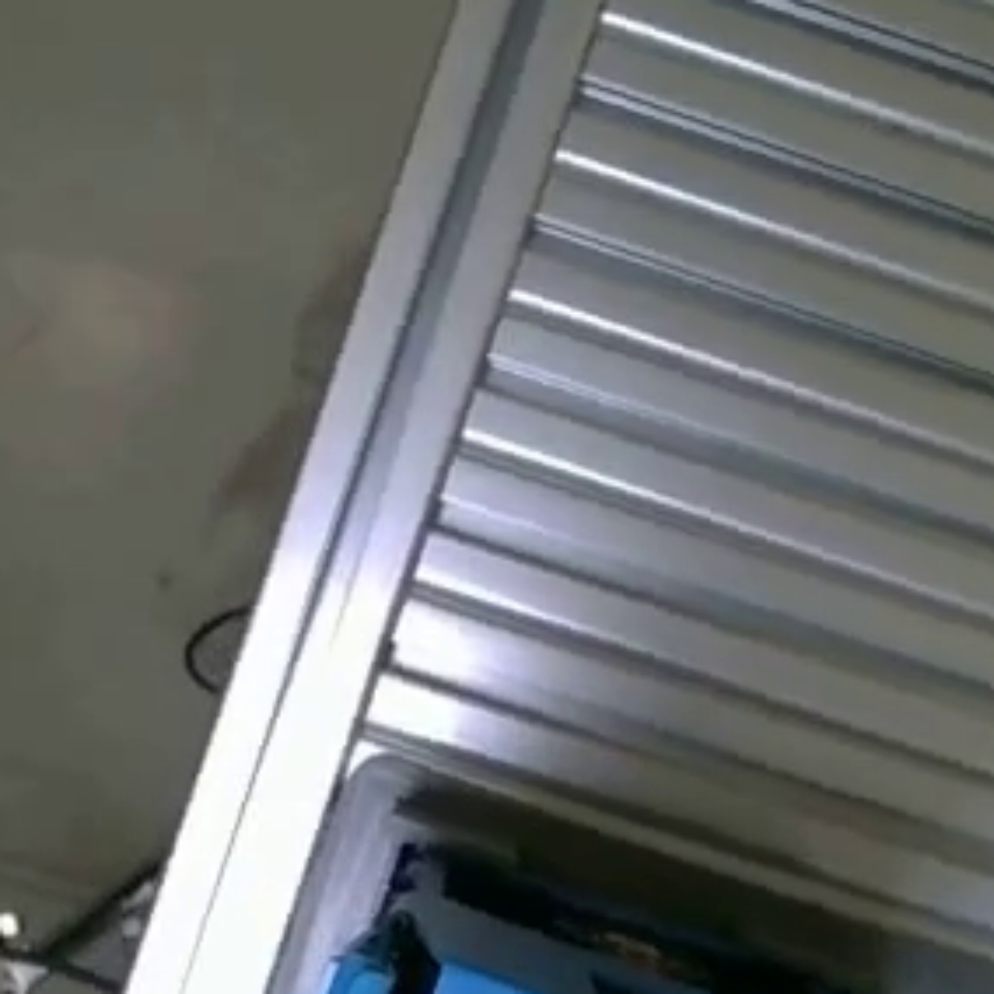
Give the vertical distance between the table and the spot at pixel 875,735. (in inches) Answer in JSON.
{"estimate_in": 0.0}
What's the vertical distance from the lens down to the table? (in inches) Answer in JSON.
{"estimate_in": 14.5}
